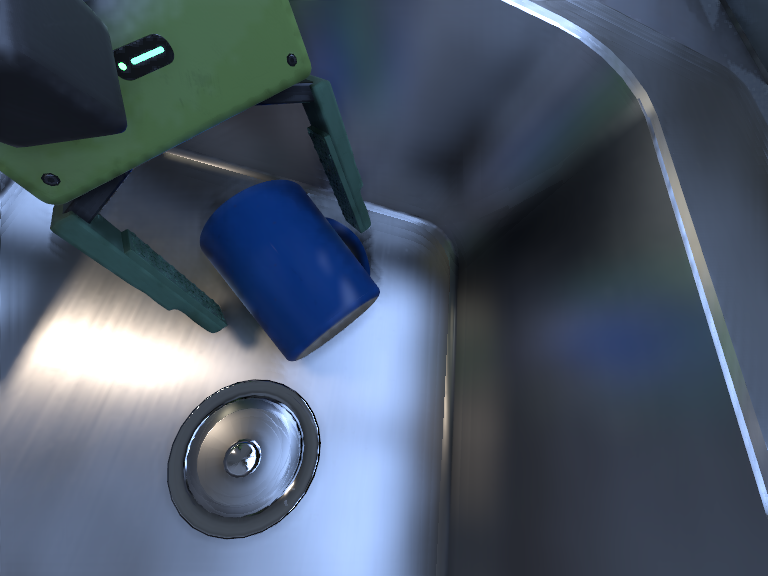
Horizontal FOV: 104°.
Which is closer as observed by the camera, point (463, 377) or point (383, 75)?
point (383, 75)

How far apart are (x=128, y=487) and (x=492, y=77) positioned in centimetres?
32.4

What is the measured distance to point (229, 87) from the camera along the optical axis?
11.4 cm

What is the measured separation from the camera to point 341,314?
0.169 meters

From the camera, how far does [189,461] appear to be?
183 mm

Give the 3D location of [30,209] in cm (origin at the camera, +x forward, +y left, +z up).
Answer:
(21.2, 24.8, 5.5)

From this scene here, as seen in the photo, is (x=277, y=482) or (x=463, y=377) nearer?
(x=277, y=482)

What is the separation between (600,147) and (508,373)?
0.142 metres

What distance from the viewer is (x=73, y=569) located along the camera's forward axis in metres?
0.159

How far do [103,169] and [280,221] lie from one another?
79 mm

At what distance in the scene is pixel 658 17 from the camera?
20.2 centimetres

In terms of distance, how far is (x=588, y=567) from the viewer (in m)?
0.124

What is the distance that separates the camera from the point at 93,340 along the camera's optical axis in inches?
7.70

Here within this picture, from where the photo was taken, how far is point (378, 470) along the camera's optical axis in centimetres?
21.4

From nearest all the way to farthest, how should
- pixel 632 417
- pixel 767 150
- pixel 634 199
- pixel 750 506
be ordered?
pixel 750 506
pixel 632 417
pixel 634 199
pixel 767 150

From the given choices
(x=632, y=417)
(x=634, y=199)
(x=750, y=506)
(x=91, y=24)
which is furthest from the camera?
(x=634, y=199)

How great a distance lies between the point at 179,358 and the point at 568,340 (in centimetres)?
24.2

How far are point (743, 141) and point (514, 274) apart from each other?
0.439ft

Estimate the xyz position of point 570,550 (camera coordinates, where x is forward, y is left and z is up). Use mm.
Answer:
(132, -82, -115)

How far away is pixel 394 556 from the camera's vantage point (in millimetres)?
199

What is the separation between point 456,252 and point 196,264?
224 millimetres

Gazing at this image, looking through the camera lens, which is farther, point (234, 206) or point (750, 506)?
point (234, 206)

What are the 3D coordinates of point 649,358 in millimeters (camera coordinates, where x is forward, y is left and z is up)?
(122, -107, -29)
